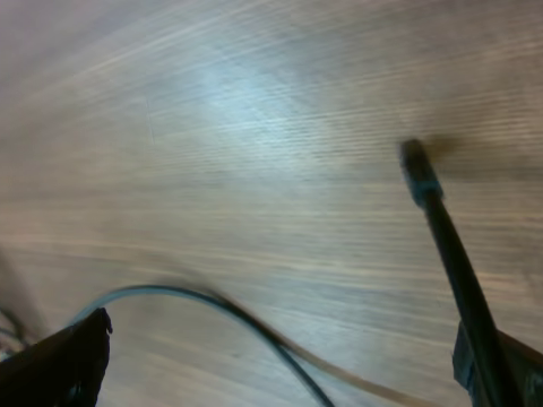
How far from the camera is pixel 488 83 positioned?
0.420ft

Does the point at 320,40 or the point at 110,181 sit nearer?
the point at 320,40

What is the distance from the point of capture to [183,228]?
24.1 centimetres

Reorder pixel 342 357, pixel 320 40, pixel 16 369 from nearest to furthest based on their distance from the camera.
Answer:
pixel 16 369 < pixel 320 40 < pixel 342 357

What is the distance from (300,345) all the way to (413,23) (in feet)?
0.56

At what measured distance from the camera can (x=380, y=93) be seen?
150 millimetres

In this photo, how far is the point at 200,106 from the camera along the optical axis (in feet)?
0.68

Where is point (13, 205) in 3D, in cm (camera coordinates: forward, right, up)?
(38.0, -26.1, -0.2)

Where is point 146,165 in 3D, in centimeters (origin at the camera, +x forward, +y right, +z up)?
(24.7, -8.2, 2.5)

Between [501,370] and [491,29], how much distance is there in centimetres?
11.2

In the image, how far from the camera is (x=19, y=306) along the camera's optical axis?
43.8cm

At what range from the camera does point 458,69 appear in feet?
0.43

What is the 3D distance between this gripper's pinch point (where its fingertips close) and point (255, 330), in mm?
138

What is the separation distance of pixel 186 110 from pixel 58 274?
0.804ft

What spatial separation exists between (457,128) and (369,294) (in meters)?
0.09

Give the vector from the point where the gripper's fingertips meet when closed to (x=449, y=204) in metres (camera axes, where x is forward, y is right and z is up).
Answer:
(0.050, 0.068, 0.034)

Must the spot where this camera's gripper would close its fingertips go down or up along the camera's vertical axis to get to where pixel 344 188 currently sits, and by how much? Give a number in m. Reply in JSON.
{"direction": "up", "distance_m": 0.042}

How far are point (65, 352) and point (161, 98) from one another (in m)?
0.18

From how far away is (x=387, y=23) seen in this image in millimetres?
143

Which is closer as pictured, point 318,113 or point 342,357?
point 318,113

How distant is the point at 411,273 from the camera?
0.16 meters

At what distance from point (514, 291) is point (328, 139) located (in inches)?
3.88

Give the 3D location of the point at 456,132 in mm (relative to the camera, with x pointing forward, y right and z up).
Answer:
(138, 71, 27)

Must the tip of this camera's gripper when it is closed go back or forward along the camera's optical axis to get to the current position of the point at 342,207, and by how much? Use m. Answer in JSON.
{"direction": "forward", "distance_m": 0.078}

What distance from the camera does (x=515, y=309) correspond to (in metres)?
0.14

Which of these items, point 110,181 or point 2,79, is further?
point 2,79

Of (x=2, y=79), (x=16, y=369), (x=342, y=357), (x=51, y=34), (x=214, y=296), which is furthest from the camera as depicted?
(x=2, y=79)
